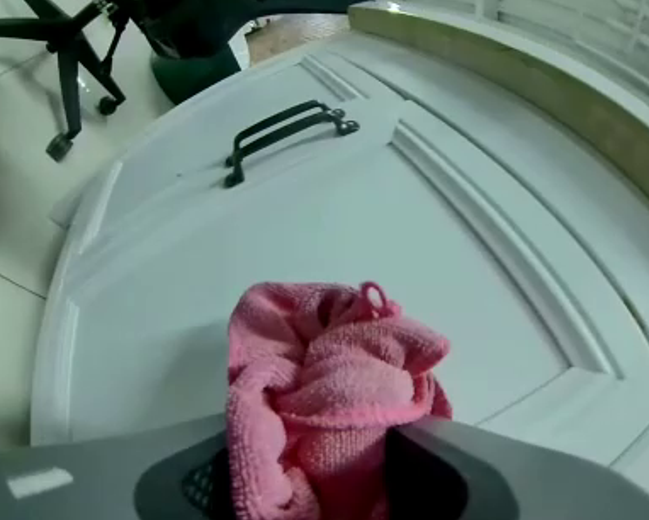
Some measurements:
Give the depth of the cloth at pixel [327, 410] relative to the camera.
7 centimetres.

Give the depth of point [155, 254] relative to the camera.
20 centimetres.

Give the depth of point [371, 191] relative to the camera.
17 centimetres.

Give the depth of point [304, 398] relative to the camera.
7 centimetres.

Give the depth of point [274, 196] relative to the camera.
19 centimetres.

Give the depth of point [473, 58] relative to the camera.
22 centimetres.

